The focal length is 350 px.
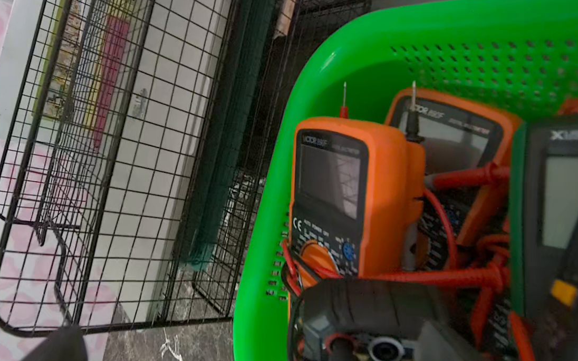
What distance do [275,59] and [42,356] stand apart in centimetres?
26.8

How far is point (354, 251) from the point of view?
19.9 centimetres

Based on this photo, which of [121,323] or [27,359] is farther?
[121,323]

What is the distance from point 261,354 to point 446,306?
154 mm

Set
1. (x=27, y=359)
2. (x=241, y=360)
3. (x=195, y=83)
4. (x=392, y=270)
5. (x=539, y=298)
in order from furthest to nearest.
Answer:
(x=241, y=360), (x=195, y=83), (x=392, y=270), (x=539, y=298), (x=27, y=359)

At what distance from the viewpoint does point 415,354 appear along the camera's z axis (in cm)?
10.8

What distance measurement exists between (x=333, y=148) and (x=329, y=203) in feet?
0.102

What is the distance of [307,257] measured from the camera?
0.773 feet

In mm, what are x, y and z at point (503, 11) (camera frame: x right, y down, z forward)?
(98, -73, 170)

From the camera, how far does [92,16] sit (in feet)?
1.182

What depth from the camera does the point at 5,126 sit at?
0.362 m

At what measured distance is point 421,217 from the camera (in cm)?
21.7

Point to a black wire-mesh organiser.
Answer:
[132,101]

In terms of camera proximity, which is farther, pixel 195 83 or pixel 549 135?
pixel 195 83

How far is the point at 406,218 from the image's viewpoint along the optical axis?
201 millimetres

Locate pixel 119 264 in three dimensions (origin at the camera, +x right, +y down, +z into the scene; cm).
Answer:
(-11.2, 5.1, 22.7)

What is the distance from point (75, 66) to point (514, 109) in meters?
0.401

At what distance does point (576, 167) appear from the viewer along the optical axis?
0.498ft
